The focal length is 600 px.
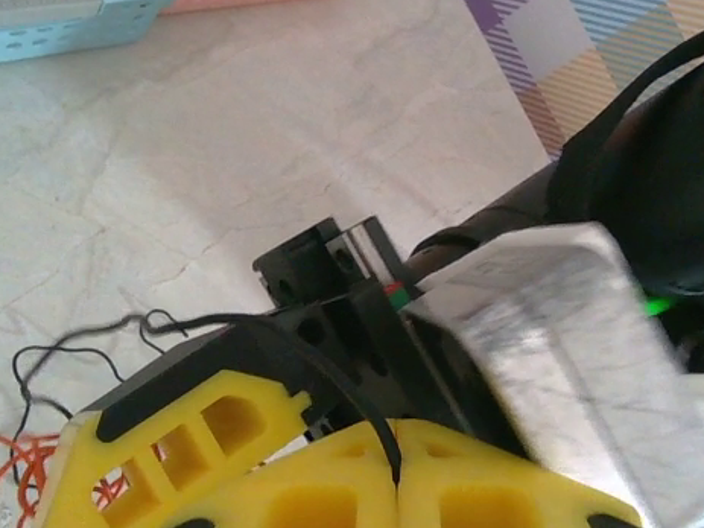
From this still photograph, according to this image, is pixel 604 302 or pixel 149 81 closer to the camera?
pixel 604 302

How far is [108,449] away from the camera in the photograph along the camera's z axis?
11.2cm

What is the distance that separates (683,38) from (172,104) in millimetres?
515

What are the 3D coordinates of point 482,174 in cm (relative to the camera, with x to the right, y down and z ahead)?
(13.3, -9.1, 59.4)

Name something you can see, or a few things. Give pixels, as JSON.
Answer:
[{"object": "dark strand", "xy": [66, 347]}]

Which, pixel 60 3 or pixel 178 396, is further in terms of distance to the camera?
pixel 60 3

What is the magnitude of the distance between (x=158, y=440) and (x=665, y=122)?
0.13m

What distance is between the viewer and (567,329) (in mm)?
73

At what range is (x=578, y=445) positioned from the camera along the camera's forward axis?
0.07m

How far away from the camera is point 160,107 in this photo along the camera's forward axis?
0.42 meters

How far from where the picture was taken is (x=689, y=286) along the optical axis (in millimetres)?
153

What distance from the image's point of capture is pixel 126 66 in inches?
16.23

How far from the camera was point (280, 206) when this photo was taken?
0.45m

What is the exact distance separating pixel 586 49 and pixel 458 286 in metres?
0.67

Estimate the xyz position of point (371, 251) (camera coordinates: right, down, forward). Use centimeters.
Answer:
(0.5, -0.3, 13.7)

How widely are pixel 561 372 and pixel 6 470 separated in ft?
1.09

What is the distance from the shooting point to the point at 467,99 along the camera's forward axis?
0.61m
